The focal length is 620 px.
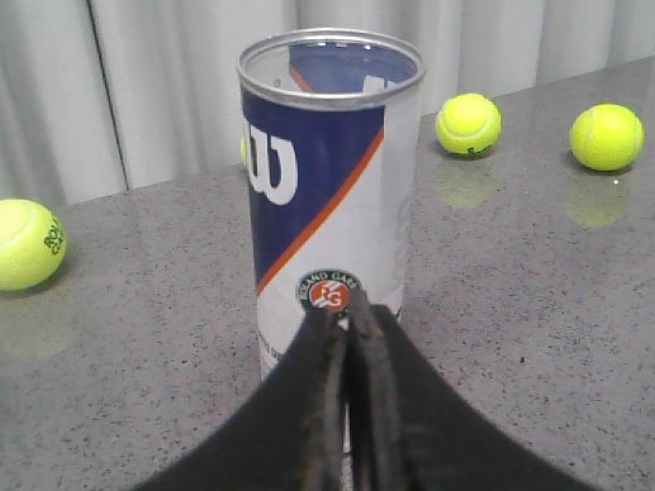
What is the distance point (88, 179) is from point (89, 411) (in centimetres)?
30.2

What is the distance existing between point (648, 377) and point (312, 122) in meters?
0.27

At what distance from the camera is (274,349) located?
0.31 metres

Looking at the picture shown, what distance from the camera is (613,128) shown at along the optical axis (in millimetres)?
581

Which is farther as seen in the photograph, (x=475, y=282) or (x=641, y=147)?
(x=641, y=147)

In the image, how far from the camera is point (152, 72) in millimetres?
597

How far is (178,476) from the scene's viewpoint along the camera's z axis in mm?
67

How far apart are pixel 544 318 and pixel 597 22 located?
64.0cm

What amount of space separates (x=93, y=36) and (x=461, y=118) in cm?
36.2

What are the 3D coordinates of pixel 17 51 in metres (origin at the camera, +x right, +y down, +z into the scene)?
(-0.268, -0.169, 0.540)

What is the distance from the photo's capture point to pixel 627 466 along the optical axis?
322mm

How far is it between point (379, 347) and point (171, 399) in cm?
31.4

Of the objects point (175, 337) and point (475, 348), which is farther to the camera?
point (175, 337)

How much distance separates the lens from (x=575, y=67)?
0.91 metres

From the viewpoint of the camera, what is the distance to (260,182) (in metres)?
0.26

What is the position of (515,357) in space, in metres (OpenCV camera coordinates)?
(0.118, 0.070, 0.394)

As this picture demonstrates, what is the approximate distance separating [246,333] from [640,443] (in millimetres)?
247

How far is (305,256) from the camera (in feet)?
0.87

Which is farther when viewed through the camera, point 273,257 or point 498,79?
point 498,79

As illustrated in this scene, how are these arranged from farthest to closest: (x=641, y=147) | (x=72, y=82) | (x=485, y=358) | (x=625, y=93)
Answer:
(x=625, y=93)
(x=641, y=147)
(x=72, y=82)
(x=485, y=358)

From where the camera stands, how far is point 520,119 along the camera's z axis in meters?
0.74

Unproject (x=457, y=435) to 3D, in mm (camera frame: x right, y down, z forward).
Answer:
(16, 23, 76)

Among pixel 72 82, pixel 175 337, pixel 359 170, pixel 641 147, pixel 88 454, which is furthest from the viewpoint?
pixel 641 147
